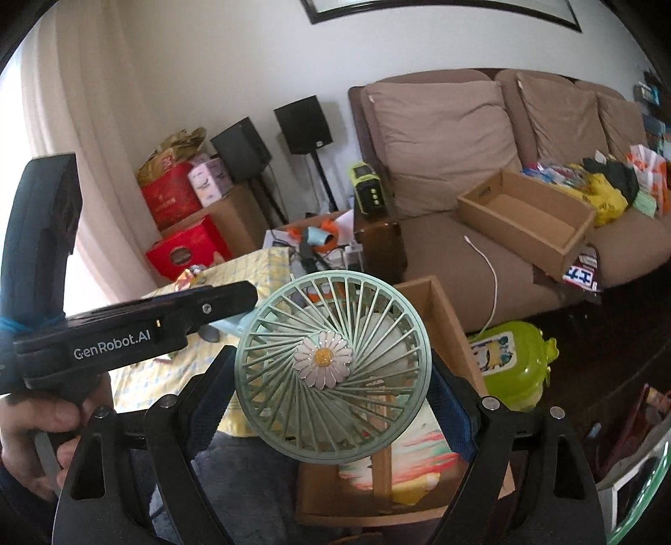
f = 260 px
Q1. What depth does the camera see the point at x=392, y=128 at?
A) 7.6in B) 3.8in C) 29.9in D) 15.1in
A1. C

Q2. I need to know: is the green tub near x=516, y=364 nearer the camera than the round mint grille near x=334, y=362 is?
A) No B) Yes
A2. A

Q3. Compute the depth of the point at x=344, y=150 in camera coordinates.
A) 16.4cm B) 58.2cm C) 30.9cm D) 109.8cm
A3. D

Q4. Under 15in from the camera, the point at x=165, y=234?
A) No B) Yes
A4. A

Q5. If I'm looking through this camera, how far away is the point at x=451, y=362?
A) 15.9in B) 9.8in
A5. A

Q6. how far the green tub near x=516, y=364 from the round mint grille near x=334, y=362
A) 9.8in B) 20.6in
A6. B

